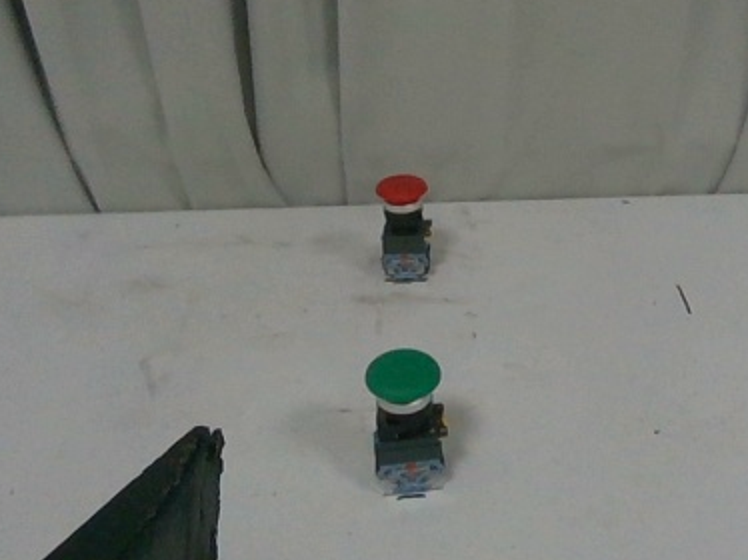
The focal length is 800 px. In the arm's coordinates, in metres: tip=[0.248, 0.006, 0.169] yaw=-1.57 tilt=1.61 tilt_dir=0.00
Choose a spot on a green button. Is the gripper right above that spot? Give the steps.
Green button: at (401, 377)
Going straight down, the gripper lands: below the picture
Offset right in the picture ≈ -0.039 m
Offset up in the picture ≈ 0.240 m
Picture right, in the arm's axes = (cos(yaw), sin(yaw)) = (cos(-1.57), sin(-1.57)) = (0.001, -1.000)
Picture up, in the arm's axes = (-sin(yaw), cos(yaw)) = (1.000, 0.001)
Move = offset right × picture right + offset up × picture up = -0.039 × (0.001, -1.000) + 0.240 × (1.000, 0.001) = (0.240, 0.039) m
Target = tip + move = (0.248, 0.006) + (0.240, 0.039) = (0.488, 0.045) m
Distance to move = √(0.240² + 0.039²) = 0.243 m
Lined up (within 0.02 m)? 0.243 ≥ 0.02, so no
